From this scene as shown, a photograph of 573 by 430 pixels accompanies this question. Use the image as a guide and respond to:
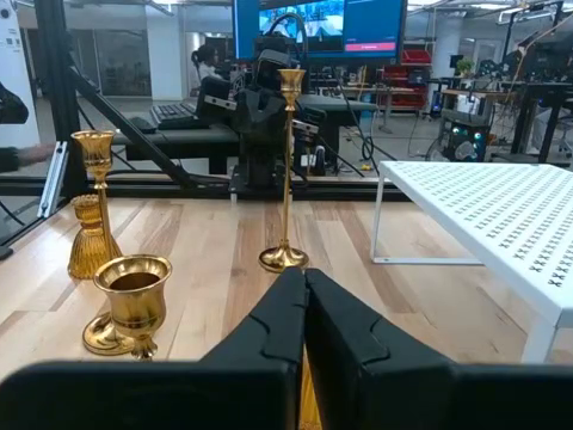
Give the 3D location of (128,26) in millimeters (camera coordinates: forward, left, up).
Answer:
(3670, 1526, 1812)

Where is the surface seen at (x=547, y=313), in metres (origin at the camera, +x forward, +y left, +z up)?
(0.200, -0.131, -0.050)

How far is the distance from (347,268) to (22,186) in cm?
62.9

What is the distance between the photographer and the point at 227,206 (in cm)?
70.7

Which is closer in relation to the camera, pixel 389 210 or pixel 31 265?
pixel 31 265

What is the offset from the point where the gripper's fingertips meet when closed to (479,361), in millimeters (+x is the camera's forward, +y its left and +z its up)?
(241, -166, -111)

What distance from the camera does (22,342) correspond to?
0.340 metres

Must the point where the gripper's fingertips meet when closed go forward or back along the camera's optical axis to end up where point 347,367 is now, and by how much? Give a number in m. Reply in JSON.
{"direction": "back", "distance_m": 0.046}

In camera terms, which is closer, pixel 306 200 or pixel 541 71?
pixel 306 200

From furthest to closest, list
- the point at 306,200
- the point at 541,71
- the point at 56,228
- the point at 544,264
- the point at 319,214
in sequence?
1. the point at 541,71
2. the point at 306,200
3. the point at 319,214
4. the point at 56,228
5. the point at 544,264

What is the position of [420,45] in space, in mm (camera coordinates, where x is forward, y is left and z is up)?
(4012, -1362, 1718)

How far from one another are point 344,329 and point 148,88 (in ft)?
14.101

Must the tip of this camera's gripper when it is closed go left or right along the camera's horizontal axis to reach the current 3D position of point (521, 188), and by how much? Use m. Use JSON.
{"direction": "right", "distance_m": 0.227}

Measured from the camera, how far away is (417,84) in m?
4.102

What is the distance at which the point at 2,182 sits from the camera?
0.723m

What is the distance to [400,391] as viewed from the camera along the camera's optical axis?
0.045 metres

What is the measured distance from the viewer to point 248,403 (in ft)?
0.115

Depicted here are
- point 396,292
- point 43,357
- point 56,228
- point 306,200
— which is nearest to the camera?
point 43,357

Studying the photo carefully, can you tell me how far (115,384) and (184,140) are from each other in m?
0.975

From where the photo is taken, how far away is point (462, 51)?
3.976 m

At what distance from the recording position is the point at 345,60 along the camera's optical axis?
41.51 inches

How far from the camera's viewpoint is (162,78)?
3882mm

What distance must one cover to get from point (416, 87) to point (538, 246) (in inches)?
166.63

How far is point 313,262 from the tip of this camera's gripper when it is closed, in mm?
410

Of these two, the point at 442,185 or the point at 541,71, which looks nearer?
the point at 442,185

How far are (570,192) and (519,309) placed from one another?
134 mm

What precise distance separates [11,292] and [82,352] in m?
0.153
